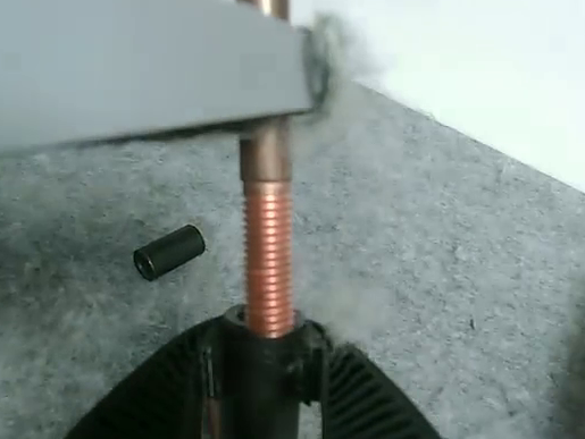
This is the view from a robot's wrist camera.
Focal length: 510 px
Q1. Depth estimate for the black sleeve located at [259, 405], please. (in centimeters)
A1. 11.2 cm

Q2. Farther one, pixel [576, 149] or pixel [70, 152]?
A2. pixel [576, 149]

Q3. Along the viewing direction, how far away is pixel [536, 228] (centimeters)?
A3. 36.8 cm

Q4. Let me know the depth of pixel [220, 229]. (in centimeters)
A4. 29.7 cm

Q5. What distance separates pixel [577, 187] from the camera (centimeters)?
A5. 42.8 cm

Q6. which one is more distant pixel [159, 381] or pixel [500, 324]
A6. pixel [500, 324]

